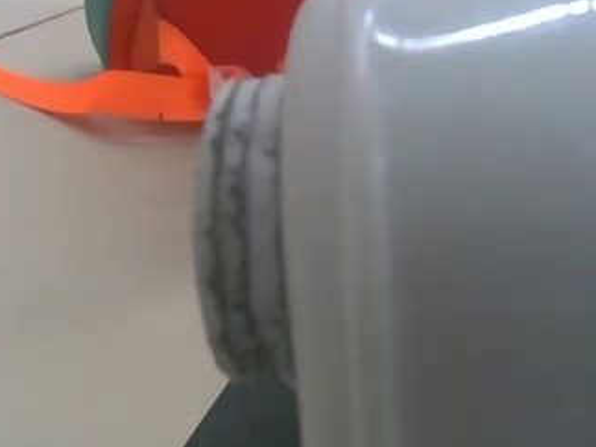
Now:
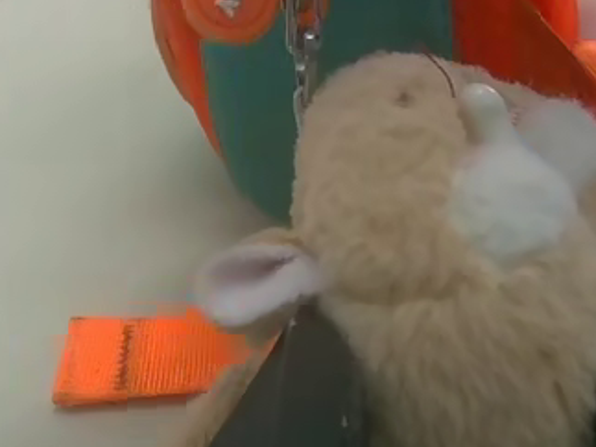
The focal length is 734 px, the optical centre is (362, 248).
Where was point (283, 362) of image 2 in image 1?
on the gripper
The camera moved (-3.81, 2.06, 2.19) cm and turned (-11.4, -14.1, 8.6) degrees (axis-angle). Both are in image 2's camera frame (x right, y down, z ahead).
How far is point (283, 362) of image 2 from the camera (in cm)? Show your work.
Same point in image 1: it moves with the camera, so can't triangulate
Depth by eye ≈ 7.2 cm
